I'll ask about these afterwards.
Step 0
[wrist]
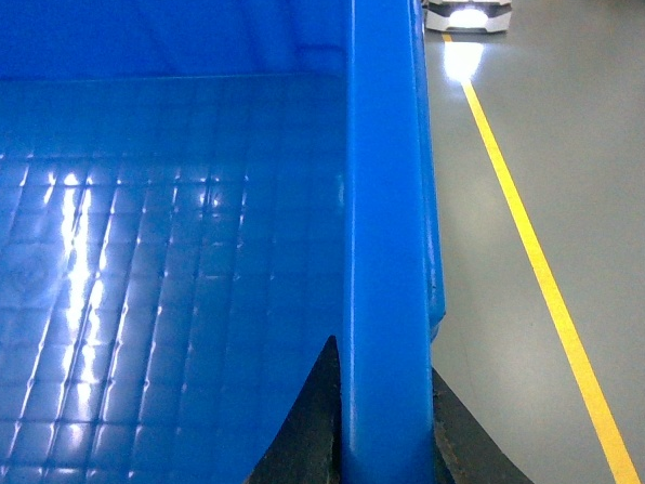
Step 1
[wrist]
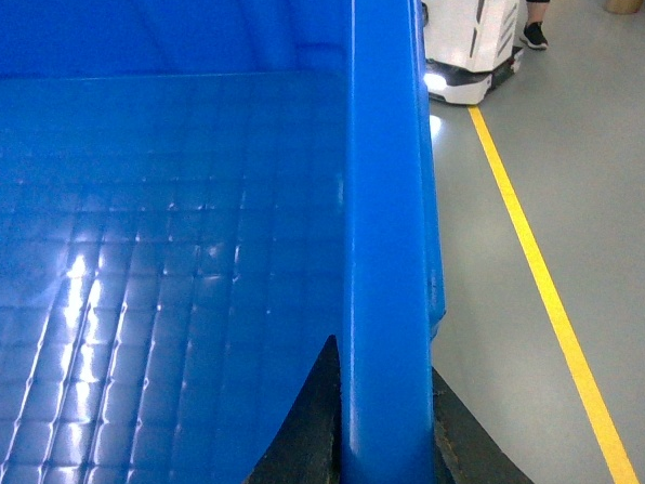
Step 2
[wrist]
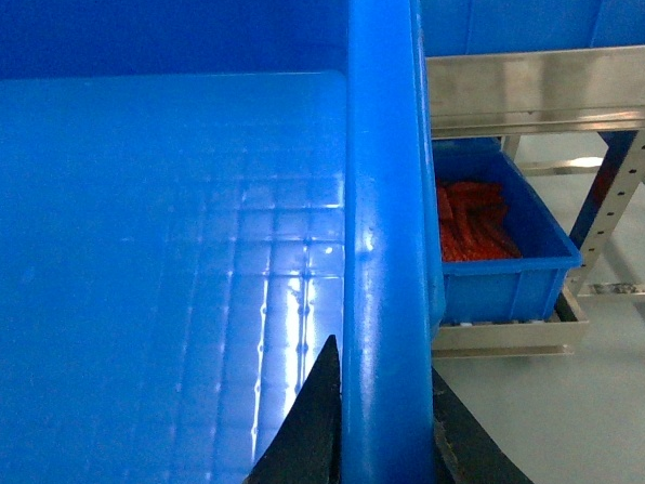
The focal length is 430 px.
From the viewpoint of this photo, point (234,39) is 288 millimetres away.
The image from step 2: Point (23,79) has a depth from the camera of 321 millimetres.
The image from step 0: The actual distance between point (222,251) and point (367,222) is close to 189 millimetres.
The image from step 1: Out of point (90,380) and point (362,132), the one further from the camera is point (90,380).
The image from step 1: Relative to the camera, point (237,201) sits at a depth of 271 millimetres.
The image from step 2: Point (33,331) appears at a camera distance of 247 millimetres.
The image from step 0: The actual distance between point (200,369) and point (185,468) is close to 49 millimetres.
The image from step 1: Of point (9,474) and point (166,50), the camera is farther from point (166,50).
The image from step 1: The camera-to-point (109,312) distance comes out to 252 millimetres.
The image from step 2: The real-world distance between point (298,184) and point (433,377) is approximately 209 millimetres.
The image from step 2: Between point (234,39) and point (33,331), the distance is 218 millimetres.
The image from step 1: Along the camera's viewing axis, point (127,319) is 250 millimetres out.
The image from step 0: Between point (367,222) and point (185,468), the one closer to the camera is point (367,222).
